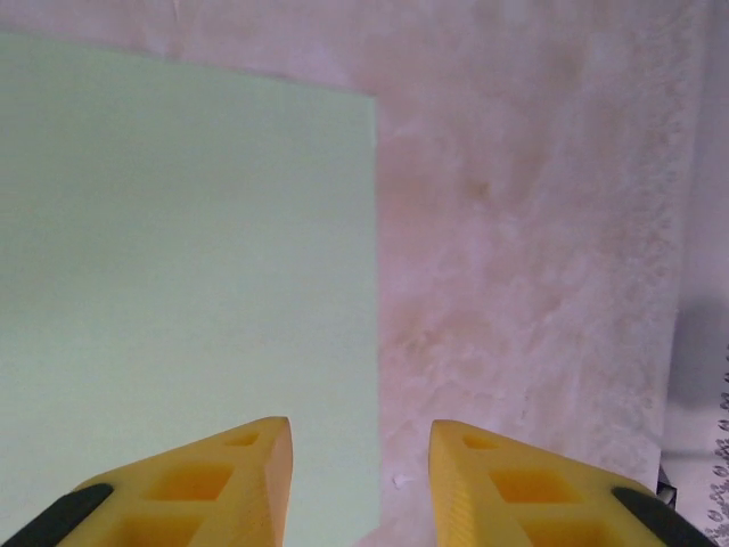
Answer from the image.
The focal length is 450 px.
Find the distance between the point at (382, 438) and the camera.

20.8 centimetres

Work out how far the point at (335, 140) is from the camera's viewpoint.

17.2 centimetres

How much distance separates the camera from the point at (598, 476)?

6.8 centimetres

the depth at the point at (301, 446)?

17.8 centimetres

What's the straight distance from the point at (116, 89) over to the point at (382, 438)?

17.1 centimetres

